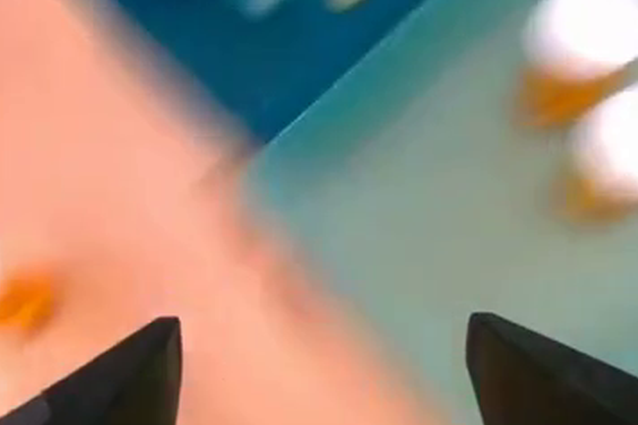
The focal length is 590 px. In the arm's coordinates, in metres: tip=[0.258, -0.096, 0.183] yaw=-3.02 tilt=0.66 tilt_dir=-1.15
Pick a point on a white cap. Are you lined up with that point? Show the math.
White cap: at (599, 26)
Going straight down, the gripper lands at: (387, 381)
Offset right in the image ≈ 0.099 m
Offset up in the image ≈ 0.143 m
Image right, in the arm's axes = (cos(yaw), sin(yaw)) = (cos(-3.02), sin(-3.02)) = (-0.993, -0.121)
Image up, in the arm's axes = (-sin(yaw), cos(yaw)) = (0.121, -0.993)
Move = offset right * image right + offset up * image up = 0.099 * (-0.993, -0.121) + 0.143 * (0.121, -0.993) = (-0.081, -0.154) m
Goal = tip + move = (0.258, -0.096) + (-0.081, -0.154) = (0.177, -0.250) m
Distance to move = sqrt((-0.081)^2 + (-0.154)^2) = 0.174 m
Lined up (within 0.02 m)? 0.174 >= 0.02, so no
